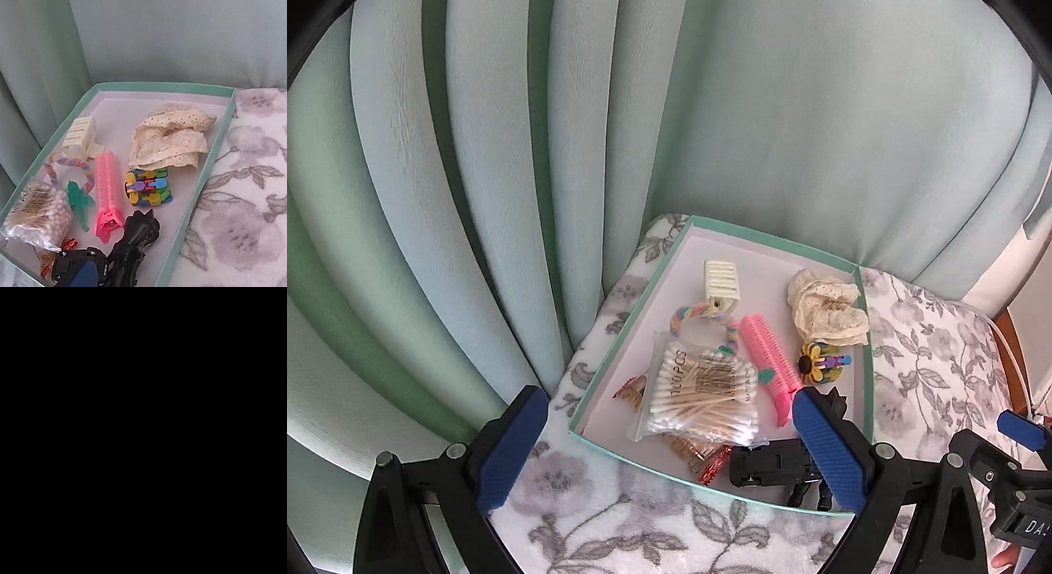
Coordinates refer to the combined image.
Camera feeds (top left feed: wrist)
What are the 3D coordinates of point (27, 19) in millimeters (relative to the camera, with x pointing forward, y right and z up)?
(314, -171, 176)

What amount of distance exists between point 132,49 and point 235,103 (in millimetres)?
174

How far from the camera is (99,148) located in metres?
0.352

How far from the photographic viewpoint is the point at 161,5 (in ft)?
1.007

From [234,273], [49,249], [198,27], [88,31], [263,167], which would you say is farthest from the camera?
[88,31]

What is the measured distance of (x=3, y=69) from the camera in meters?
0.317

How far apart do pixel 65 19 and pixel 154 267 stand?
39.2 centimetres

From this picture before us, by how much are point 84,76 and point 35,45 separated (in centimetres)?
15.9

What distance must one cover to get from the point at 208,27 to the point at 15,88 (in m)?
0.274

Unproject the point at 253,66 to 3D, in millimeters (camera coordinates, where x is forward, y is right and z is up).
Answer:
(321, 142, 109)

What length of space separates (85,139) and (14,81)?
14.5cm

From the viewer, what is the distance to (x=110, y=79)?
0.452 metres

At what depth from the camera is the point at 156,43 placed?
359 millimetres

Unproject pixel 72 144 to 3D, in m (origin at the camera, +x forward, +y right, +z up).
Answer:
(0.309, -0.086, 0.000)

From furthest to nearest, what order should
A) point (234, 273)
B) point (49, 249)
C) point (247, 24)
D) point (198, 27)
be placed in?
point (198, 27)
point (247, 24)
point (49, 249)
point (234, 273)

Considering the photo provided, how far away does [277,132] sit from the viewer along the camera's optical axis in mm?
283

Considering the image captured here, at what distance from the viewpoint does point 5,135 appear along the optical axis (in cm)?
33.8

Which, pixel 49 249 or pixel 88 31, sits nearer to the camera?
pixel 49 249

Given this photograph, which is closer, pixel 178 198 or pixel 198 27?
pixel 178 198

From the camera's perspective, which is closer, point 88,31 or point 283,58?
point 283,58

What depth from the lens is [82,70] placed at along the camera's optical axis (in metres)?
0.488

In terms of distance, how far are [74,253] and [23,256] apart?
10.6cm

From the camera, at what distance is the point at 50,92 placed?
405mm
